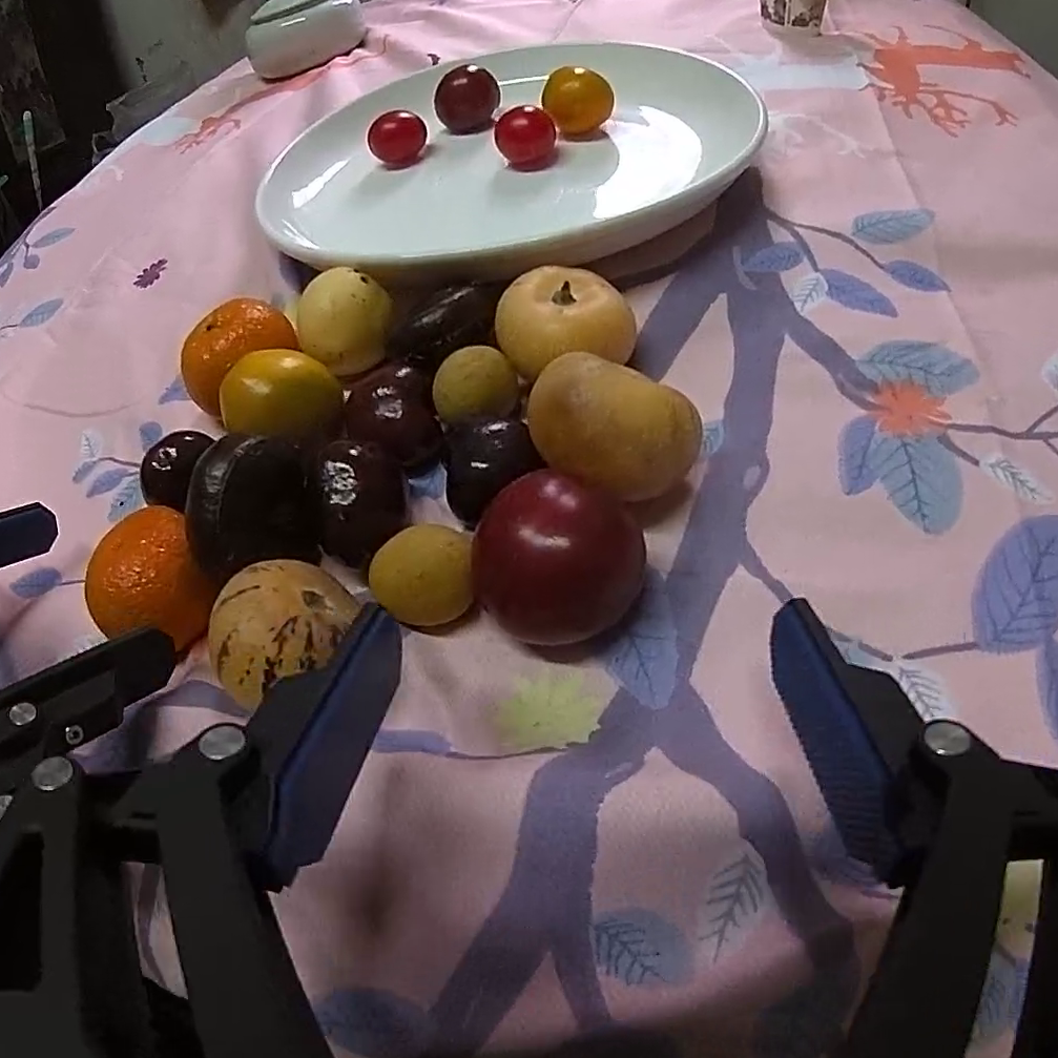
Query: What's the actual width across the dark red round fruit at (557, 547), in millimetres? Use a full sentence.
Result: For the dark red round fruit at (557, 547), the width is 39 mm.
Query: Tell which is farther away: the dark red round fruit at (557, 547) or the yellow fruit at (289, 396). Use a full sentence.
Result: Comparing the dark red round fruit at (557, 547) with the yellow fruit at (289, 396), the object at greater depth is the yellow fruit.
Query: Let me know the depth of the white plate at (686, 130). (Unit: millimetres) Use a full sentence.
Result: The white plate at (686, 130) appears at a camera distance of 312 mm.
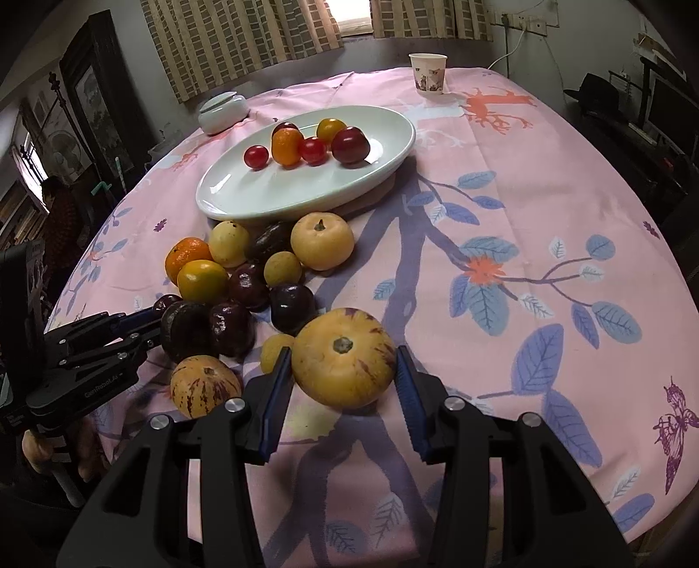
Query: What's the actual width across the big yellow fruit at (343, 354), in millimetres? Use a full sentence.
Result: For the big yellow fruit at (343, 354), the width is 44 mm.
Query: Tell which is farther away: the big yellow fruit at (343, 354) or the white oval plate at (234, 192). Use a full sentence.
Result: Comparing the big yellow fruit at (343, 354) with the white oval plate at (234, 192), the object at greater depth is the white oval plate.
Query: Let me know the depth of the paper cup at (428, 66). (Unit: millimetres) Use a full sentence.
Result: The paper cup at (428, 66) appears at a camera distance of 348 mm.
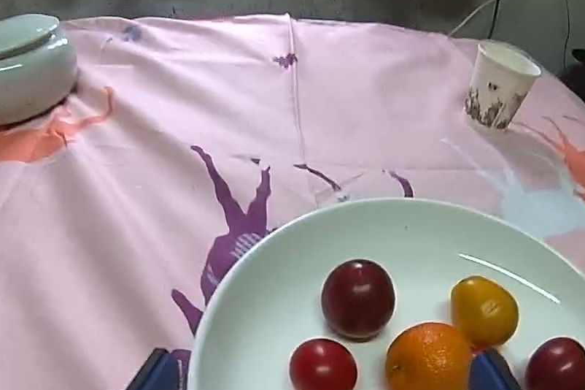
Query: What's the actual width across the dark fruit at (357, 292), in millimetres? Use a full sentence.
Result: For the dark fruit at (357, 292), the width is 41 mm.
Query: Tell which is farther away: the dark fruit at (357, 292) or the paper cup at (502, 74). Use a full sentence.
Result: Comparing the dark fruit at (357, 292) with the paper cup at (502, 74), the object at greater depth is the paper cup.
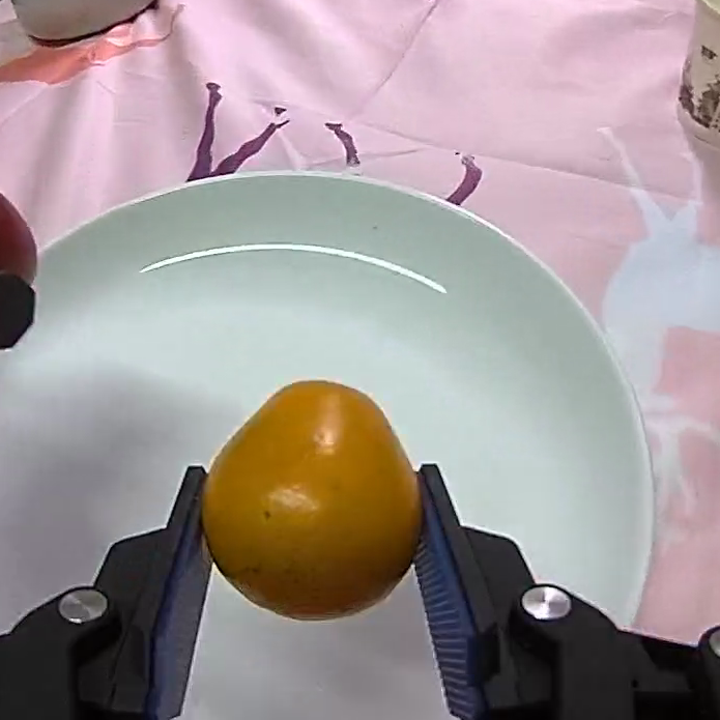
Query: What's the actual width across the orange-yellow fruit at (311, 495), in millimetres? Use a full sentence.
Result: For the orange-yellow fruit at (311, 495), the width is 38 mm.
